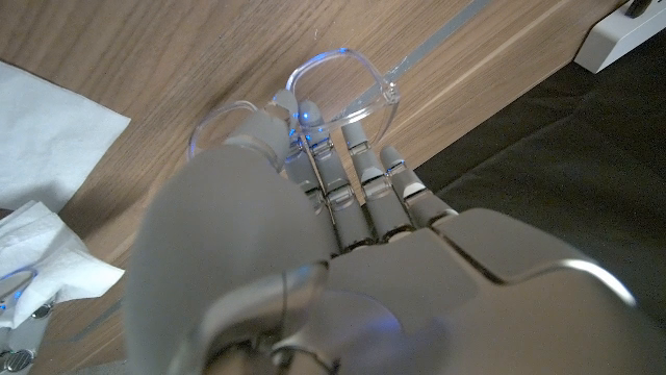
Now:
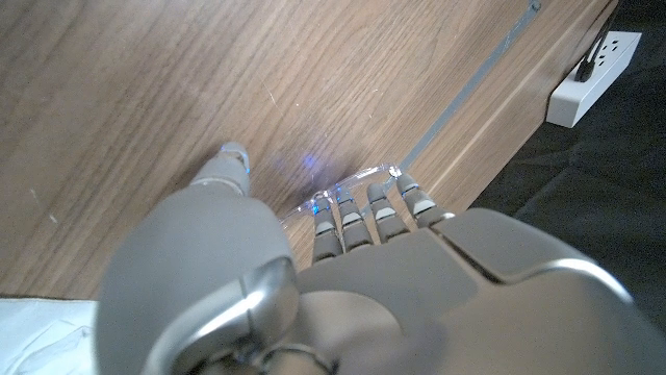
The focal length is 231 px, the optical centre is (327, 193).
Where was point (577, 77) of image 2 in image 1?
[628, 10]
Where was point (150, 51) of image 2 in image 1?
out of view
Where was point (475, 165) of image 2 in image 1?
[484, 87]
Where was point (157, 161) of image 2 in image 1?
out of view
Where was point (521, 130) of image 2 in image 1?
[545, 63]
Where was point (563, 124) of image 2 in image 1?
[588, 67]
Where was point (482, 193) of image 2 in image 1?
[485, 121]
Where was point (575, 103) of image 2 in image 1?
[612, 43]
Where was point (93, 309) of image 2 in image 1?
[83, 103]
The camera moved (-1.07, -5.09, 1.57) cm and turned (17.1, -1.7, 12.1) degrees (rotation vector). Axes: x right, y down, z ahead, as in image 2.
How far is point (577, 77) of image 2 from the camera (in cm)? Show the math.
Match in image 1: (628, 10)
Lens distortion: small, but non-square pixels can throw off triangulation
Depth ≈ 40.2 cm
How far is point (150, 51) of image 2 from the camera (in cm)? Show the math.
Match in image 1: out of view, so can't triangulate
Depth ≈ 13.1 cm
